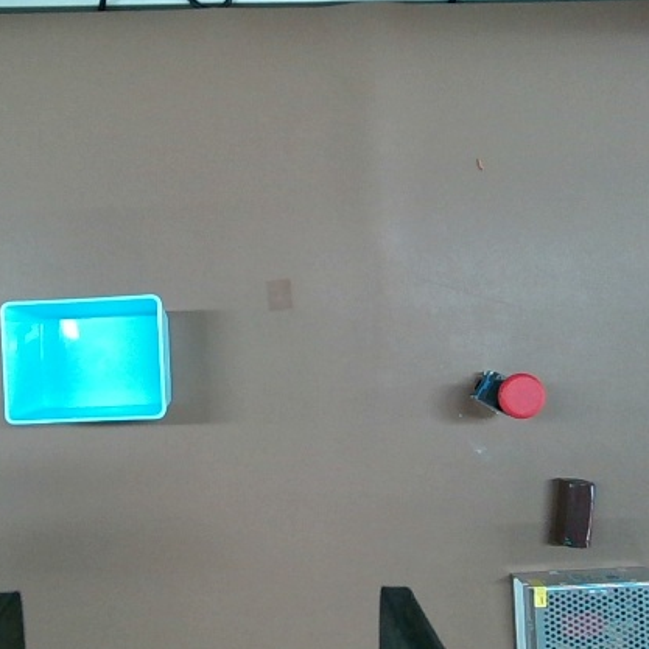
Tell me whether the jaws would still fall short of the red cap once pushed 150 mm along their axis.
yep
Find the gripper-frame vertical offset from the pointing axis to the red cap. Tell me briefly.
Target offset 18 mm up.
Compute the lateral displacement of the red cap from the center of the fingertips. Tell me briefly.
Looks like 244 mm to the right.
